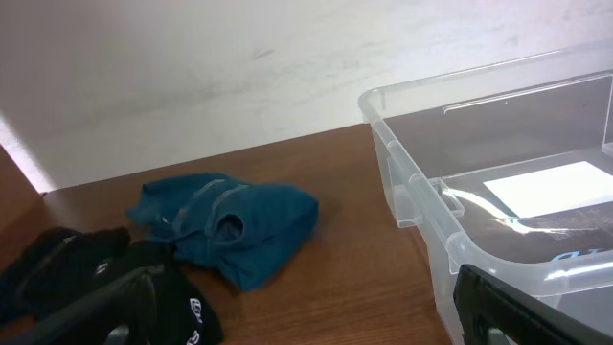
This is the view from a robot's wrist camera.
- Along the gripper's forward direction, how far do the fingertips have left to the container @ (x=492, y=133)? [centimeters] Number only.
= 29.6
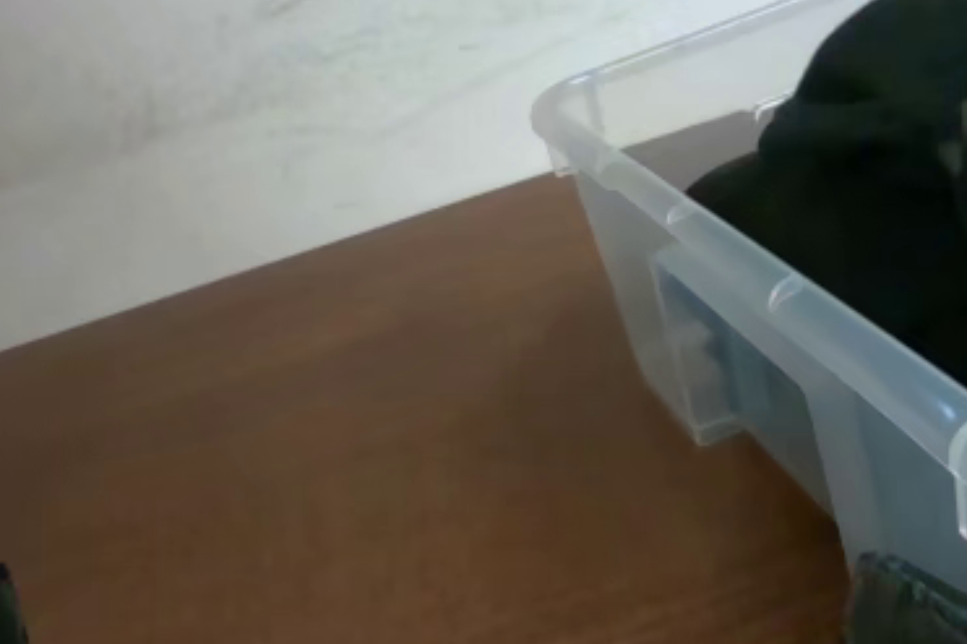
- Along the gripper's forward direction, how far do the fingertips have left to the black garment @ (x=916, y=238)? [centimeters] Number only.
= 13.4
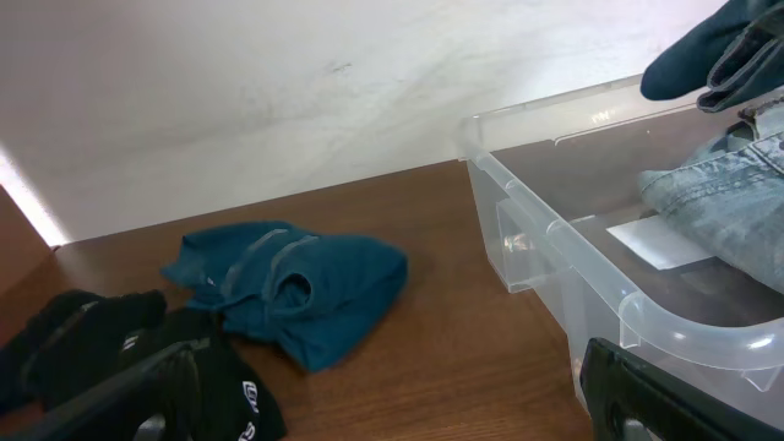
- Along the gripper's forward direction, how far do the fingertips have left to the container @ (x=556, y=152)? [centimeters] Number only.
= 28.9
